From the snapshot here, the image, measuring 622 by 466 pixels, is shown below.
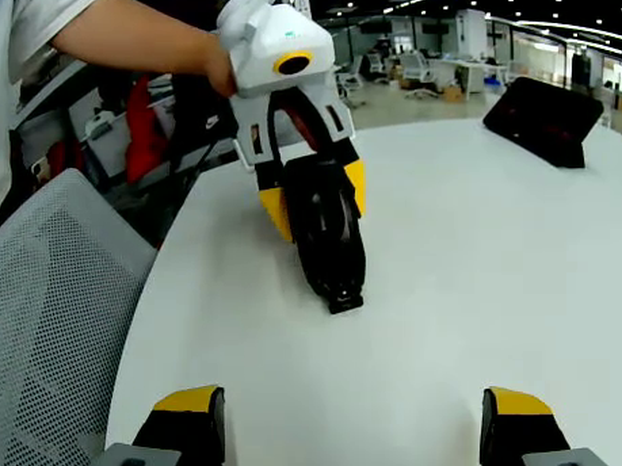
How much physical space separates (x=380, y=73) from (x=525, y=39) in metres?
2.888

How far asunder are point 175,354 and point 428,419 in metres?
0.177

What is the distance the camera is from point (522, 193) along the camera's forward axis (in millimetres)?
260

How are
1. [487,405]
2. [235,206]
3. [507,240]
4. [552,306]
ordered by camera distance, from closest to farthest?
1. [487,405]
2. [552,306]
3. [507,240]
4. [235,206]

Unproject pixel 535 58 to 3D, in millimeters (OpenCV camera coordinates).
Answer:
(3794, -3243, 3211)

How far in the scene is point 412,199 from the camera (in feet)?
0.937

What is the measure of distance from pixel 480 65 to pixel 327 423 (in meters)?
4.899

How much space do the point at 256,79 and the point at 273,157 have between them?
0.069 m

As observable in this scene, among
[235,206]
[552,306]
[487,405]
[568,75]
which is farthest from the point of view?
[568,75]

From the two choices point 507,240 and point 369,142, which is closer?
point 507,240

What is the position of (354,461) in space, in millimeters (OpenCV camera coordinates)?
(17, 112, 108)

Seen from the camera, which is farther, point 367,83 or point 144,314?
point 367,83

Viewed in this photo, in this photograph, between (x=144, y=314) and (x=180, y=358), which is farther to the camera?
(x=144, y=314)

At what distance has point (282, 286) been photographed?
0.731ft

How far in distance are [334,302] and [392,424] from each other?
0.089 metres

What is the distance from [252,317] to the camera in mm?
202

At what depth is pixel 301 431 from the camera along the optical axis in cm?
12.7

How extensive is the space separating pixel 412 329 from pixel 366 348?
0.032m

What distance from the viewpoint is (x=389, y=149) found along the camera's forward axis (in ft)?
1.351

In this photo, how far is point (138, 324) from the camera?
0.219m

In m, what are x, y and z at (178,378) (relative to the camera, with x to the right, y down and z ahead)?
(-0.097, 0.098, 0.167)

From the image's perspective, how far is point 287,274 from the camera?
23.3cm

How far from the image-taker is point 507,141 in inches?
15.38
